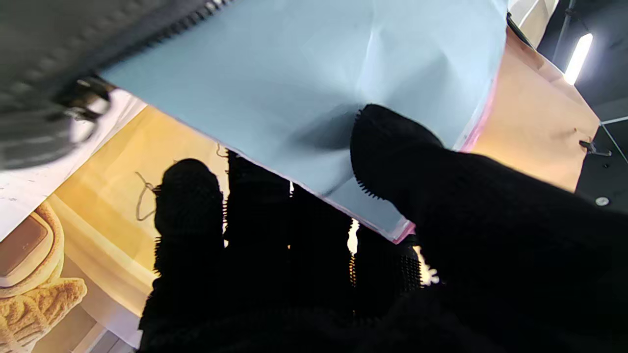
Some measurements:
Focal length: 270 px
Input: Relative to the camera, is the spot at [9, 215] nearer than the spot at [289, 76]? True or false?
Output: False
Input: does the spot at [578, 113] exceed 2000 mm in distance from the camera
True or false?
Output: False
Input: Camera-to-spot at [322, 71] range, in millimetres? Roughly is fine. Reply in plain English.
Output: About 85 mm from the camera.
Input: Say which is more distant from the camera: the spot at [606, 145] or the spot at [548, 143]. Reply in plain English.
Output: The spot at [606, 145] is further.
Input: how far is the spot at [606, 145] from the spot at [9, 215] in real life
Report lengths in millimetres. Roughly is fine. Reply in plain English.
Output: My estimate is 4110 mm.
